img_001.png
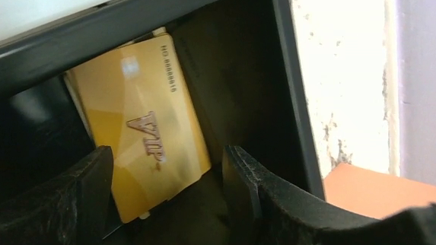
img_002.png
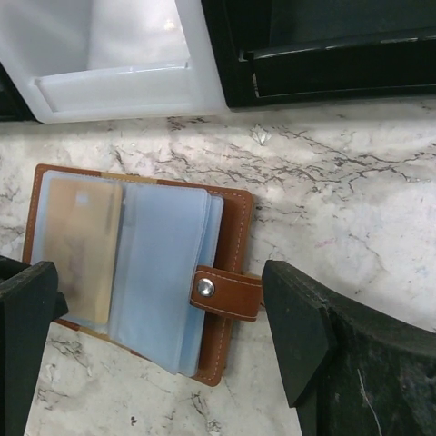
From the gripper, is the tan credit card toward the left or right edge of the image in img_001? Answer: Left.
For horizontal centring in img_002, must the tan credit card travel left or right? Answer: Right.
